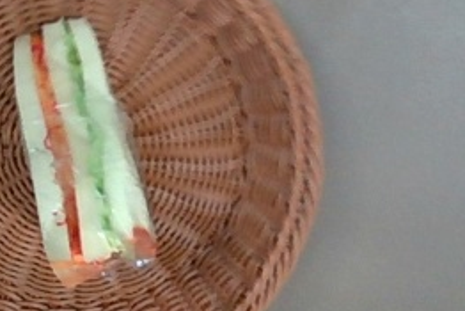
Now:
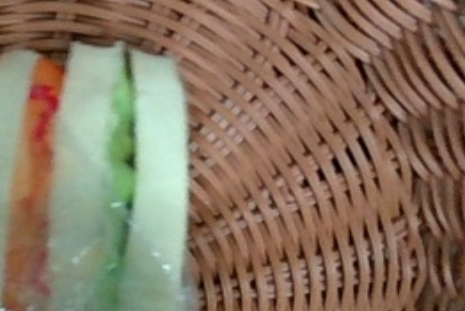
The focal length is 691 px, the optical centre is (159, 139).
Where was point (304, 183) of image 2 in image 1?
[163, 65]
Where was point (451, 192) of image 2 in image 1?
[223, 46]
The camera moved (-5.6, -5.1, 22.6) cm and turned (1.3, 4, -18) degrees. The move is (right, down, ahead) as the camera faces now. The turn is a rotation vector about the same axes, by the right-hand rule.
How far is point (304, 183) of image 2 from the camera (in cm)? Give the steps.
Same point in image 1: (163, 65)
Lens distortion: small
With the camera's turn undone = (163, 65) rotated by (-1.3, -4, 18) degrees = (136, 78)
Parallax in x = 136 − 304 = -168 px
Pixels from centre = 136 − 159 = -23 px
Depth = (focal length × move right − pixels from centre × move ahead) ÷ parallax = (691 × (-5.6) − (-23) × 22.6) ÷ (-168) = (-3869.6 − (-519.8)) ÷ (-168) = -3349.8 ÷ (-168) = 19.9 cm
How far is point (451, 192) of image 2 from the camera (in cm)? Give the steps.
Same point in image 1: (223, 46)
Lens distortion: small
With the camera's turn undone = (223, 46) rotated by (-1.3, -4, 18) degrees = (198, 79)
Parallax in x = 198 − 451 = -253 px
Pixels from centre = 198 − 159 = 39 px
Depth = (focal length × move right − pixels from centre × move ahead) ÷ parallax = (691 × (-5.6) − 39 × 22.6) ÷ (-253) = (-3869.6 − 881.4) ÷ (-253) = -4751 ÷ (-253) = 18.8 cm
